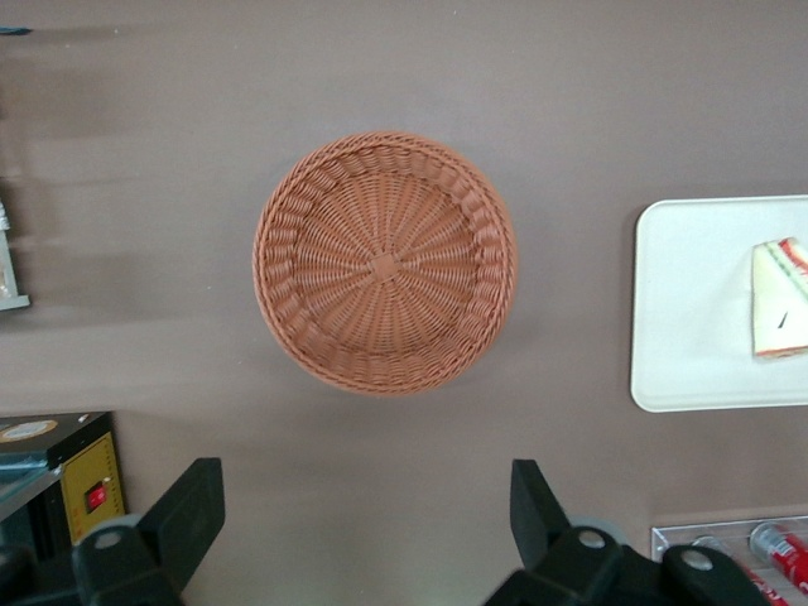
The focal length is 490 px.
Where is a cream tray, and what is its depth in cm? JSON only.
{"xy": [688, 303], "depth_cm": 60.8}
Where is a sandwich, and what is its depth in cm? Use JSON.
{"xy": [779, 301], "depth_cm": 61.0}
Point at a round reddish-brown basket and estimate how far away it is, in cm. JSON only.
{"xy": [385, 263], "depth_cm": 58.5}
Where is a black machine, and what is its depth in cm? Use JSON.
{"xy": [57, 474], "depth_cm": 51.0}
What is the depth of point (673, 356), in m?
0.618
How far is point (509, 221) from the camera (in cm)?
53.4
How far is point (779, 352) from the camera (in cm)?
61.8
